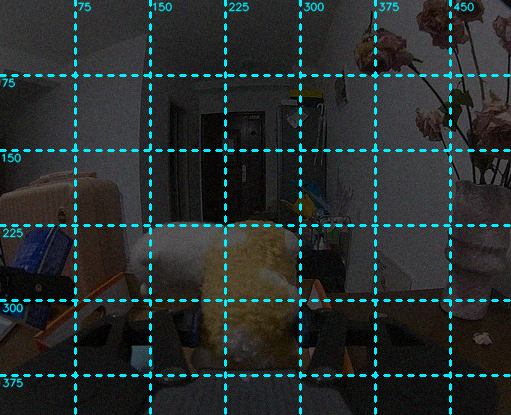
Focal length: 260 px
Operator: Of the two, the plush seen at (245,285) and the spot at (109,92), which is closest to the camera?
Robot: The plush seen at (245,285).
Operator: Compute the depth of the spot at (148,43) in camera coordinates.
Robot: 2.35 m.
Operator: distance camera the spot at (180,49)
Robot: 2.84 m.
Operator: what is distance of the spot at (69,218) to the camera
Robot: 0.35 m.
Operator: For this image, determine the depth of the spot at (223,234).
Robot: 0.14 m.
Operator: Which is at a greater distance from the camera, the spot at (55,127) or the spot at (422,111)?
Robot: The spot at (55,127).
